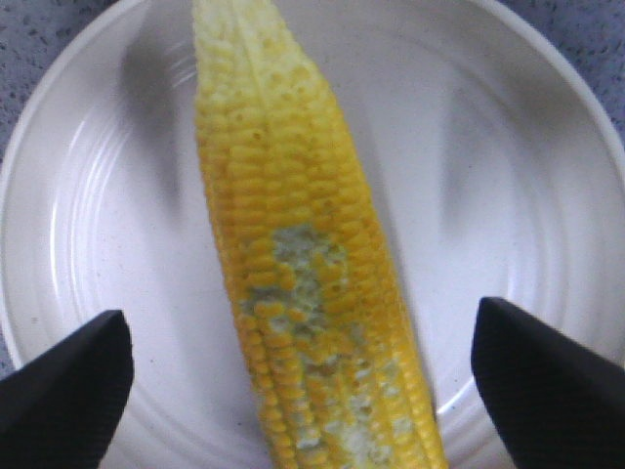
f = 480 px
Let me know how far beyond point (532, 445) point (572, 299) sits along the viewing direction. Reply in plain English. by 5.5 cm
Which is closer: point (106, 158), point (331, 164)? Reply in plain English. Point (331, 164), it seems.
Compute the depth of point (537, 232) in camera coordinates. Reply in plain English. Maybe 14.7 cm.
